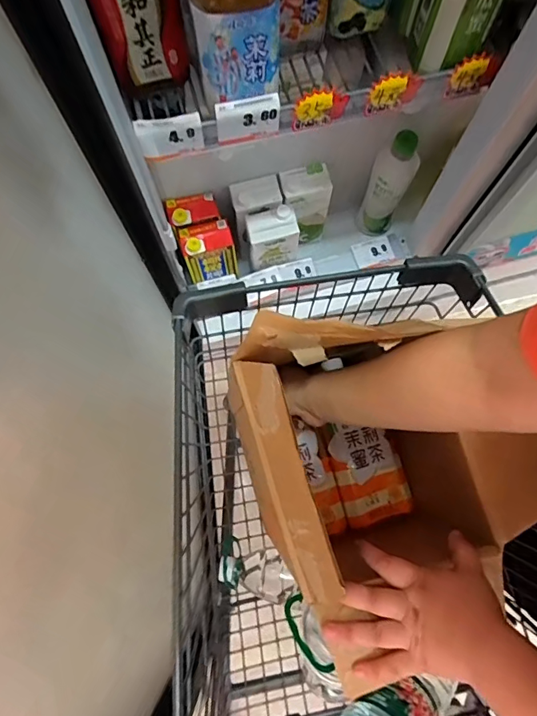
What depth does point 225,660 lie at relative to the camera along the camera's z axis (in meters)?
0.622

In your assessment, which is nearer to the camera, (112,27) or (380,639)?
(380,639)

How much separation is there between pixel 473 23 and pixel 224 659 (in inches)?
33.22

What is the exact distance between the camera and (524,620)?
586mm

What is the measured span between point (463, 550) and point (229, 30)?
1.773 feet

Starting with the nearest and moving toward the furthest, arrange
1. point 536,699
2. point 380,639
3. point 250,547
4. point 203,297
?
point 536,699 < point 380,639 < point 203,297 < point 250,547

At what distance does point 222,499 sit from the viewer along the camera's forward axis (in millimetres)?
675

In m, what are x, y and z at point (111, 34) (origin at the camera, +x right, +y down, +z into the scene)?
(-0.174, -0.358, 0.506)

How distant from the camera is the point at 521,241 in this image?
0.818 m

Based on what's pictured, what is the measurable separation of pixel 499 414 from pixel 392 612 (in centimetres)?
18.9

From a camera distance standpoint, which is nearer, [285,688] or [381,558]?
[381,558]

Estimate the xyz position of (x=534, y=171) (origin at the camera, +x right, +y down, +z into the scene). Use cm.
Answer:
(36.4, -25.6, 62.6)

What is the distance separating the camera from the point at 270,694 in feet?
2.035

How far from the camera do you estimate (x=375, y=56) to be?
63.6 cm

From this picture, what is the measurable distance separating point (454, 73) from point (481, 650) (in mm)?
608

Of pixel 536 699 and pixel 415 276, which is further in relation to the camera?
pixel 415 276

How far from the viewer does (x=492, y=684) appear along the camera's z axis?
302 millimetres

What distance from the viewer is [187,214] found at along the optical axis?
2.636 feet

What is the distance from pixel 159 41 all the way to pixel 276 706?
2.785 feet

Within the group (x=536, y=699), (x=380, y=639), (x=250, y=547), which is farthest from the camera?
(x=250, y=547)

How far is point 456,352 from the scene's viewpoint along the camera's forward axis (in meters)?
0.332

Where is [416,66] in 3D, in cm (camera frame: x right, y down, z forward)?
(18.8, -36.9, 57.8)

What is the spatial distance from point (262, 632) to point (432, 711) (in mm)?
227
